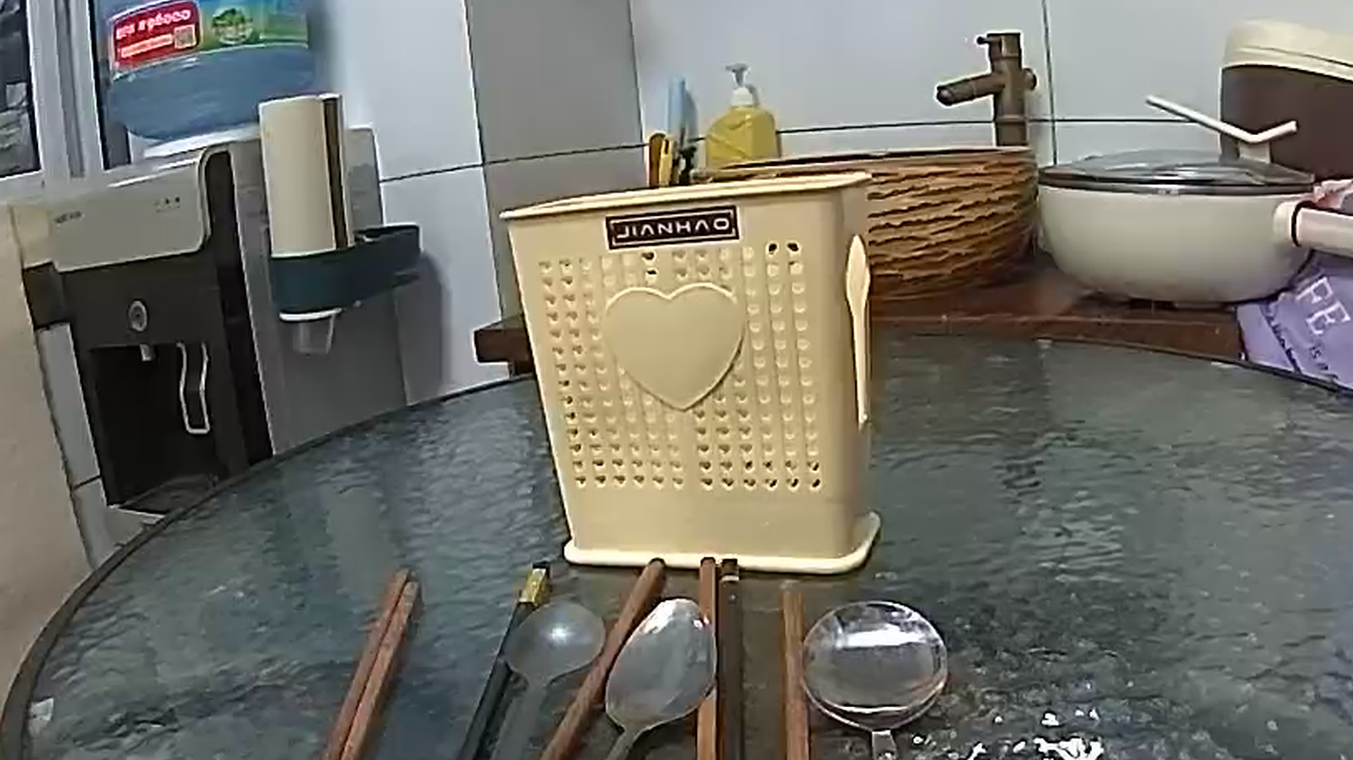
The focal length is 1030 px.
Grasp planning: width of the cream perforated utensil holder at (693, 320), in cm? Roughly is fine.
14

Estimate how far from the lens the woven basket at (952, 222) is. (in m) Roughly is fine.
0.96

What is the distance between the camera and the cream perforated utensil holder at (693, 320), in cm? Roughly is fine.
39

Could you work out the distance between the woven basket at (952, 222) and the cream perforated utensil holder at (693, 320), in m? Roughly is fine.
0.65

